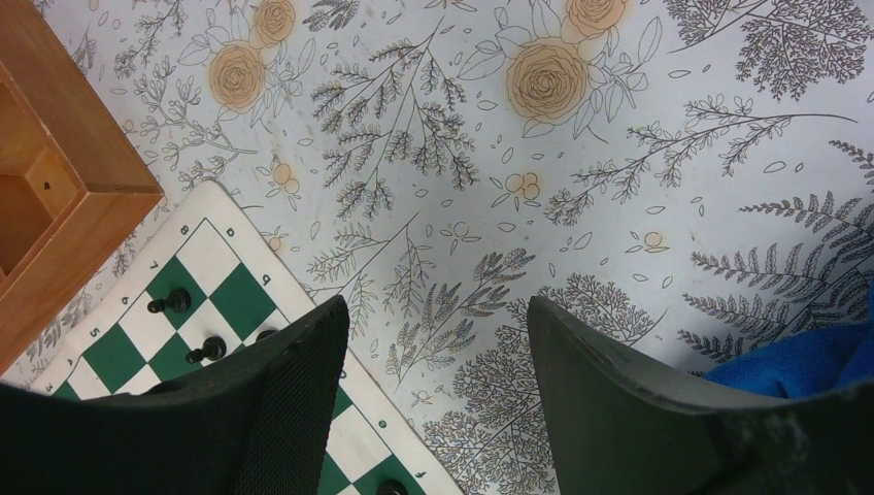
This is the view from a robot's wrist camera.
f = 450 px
Q: How close are the fingertips to the board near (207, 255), distance-wise?
A: It's 200 millimetres.
Q: How close are the fingertips to the black pawn near (210, 345), distance-wise?
A: It's 203 millimetres.
